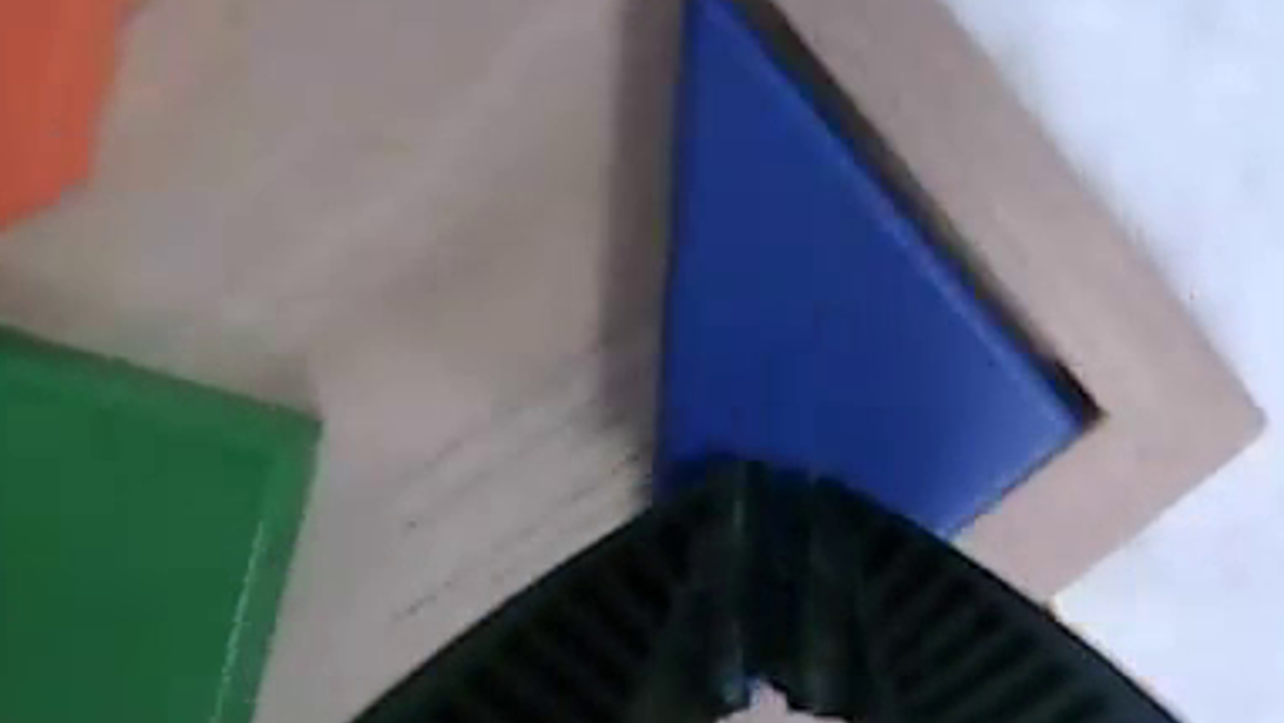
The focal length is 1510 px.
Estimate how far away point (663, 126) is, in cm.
12.2
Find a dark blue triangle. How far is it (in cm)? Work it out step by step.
Position in the image: (831, 348)
Edge pixels: (660, 400), (895, 200)
Span in pixels = √((895 - 660)² + (400 - 200)²) = 309 px
True span ≈ 2.5 cm
Depth = focal length · true span / span in pixels = 1510 · 2.5 / 309 = 12.2 cm
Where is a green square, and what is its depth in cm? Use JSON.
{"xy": [62, 536], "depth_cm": 12.5}
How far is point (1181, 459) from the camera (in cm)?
12.8
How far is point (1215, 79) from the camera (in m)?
0.120
